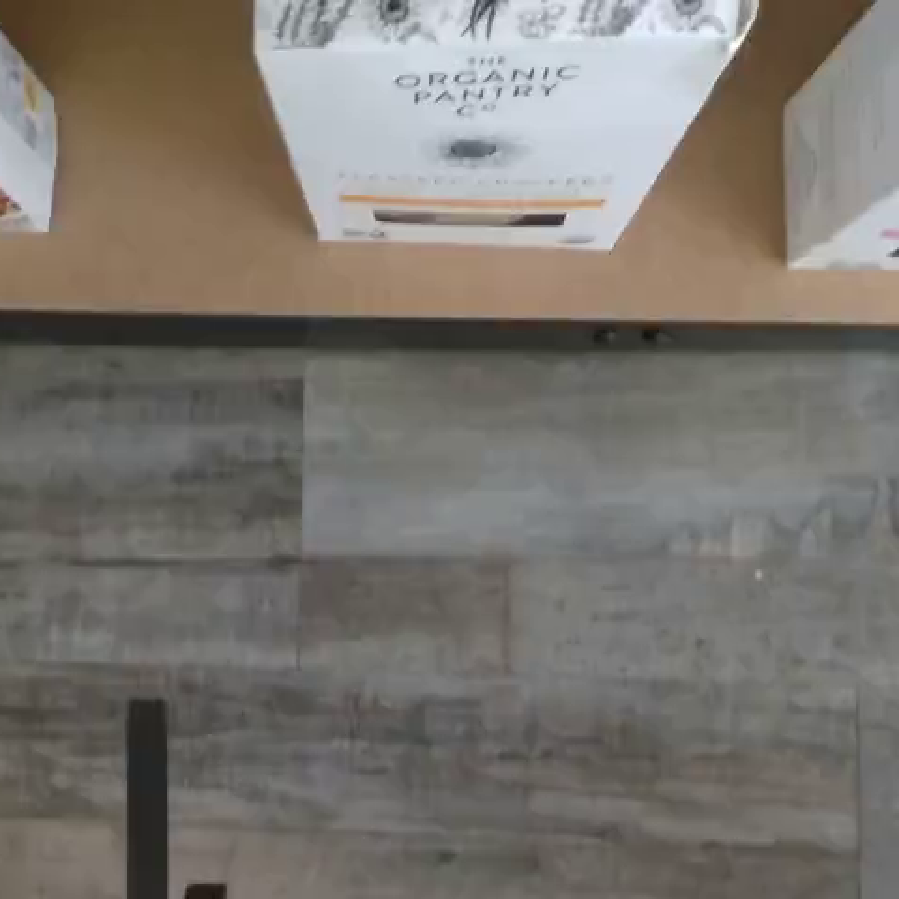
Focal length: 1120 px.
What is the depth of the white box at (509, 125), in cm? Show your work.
Physical size: about 11.9 cm
Opposite edges: (278, 125), (690, 125)
Size in pixels = 690 - 278 = 412 px
Distance = focal length * physical size / size in pixels = 1120 * 11.9 / 412 = 32.3 cm
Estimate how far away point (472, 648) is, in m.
0.517
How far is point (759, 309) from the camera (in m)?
0.448
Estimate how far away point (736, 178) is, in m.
0.451
